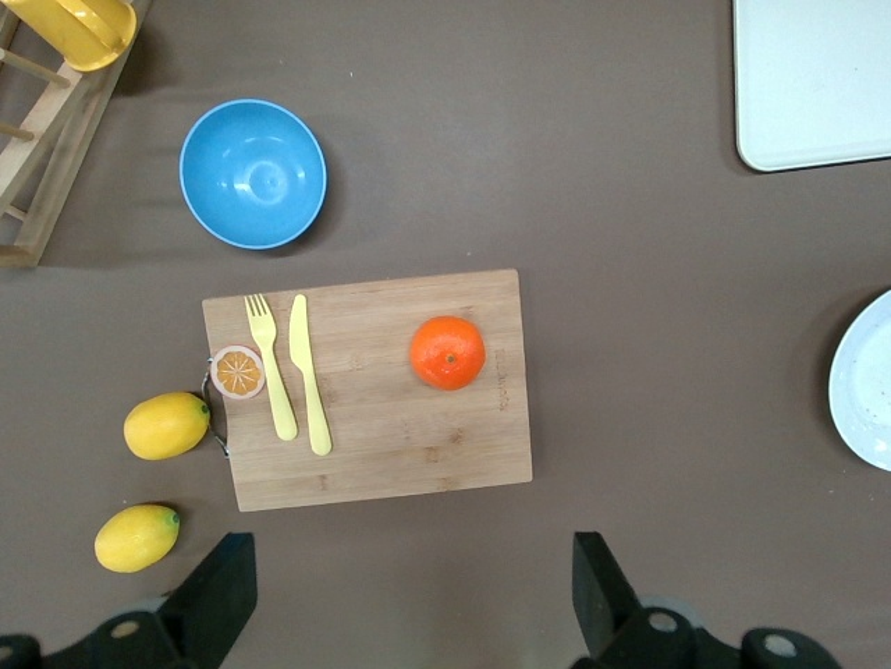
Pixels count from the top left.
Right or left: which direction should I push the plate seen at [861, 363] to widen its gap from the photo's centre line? right
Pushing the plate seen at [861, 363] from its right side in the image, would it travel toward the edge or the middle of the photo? the middle
